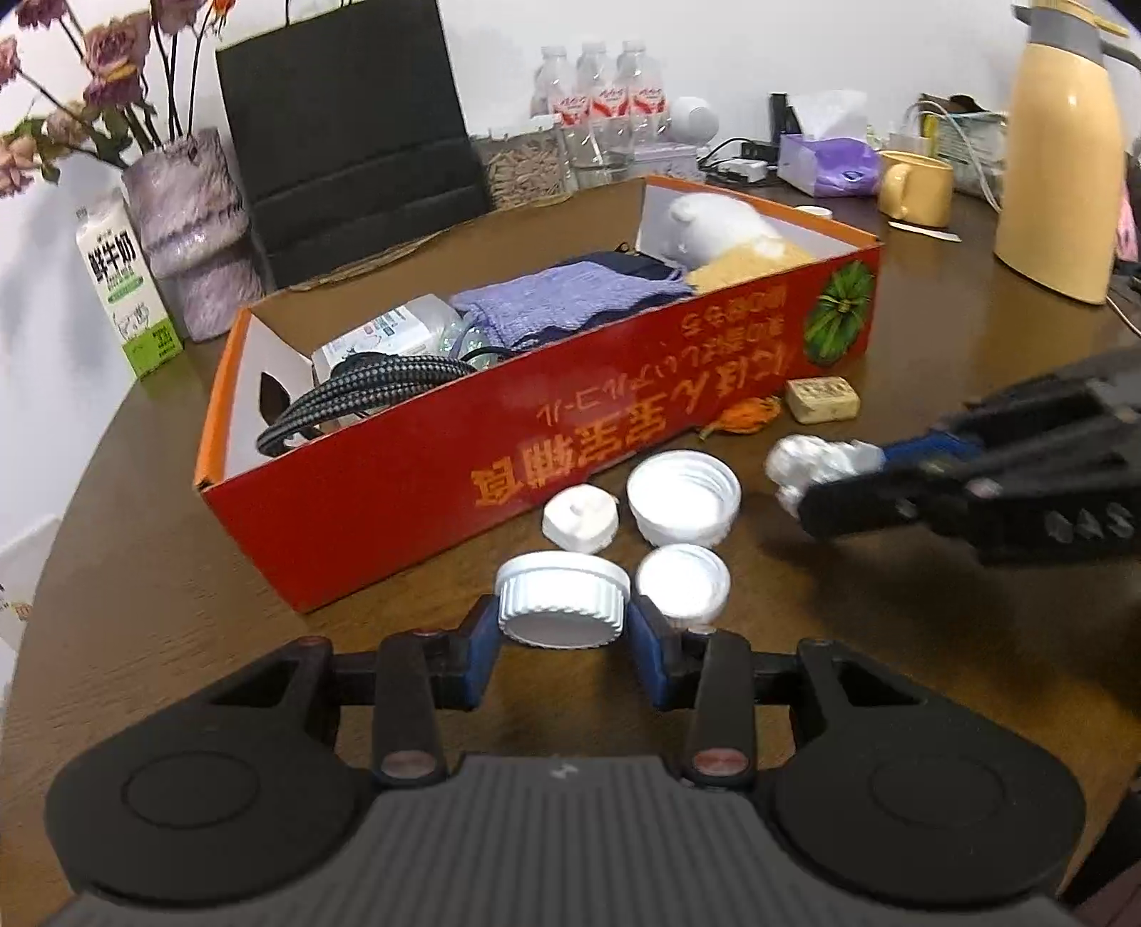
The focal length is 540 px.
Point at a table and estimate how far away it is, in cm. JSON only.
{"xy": [892, 642], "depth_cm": 14.7}
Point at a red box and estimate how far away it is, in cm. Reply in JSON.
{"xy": [585, 436], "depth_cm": 20.2}
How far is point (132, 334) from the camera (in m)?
0.458
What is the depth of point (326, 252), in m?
0.511
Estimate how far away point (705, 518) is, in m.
0.185
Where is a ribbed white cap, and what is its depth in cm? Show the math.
Position in the image: (564, 600)
Edges: (498, 600), (628, 600)
Size in pixels = 628 - 498 = 130 px
Actual size ≈ 3.5 cm
Distance = focal length × actual size / size in pixels = 540 × 3.5 / 130 = 14.5 cm
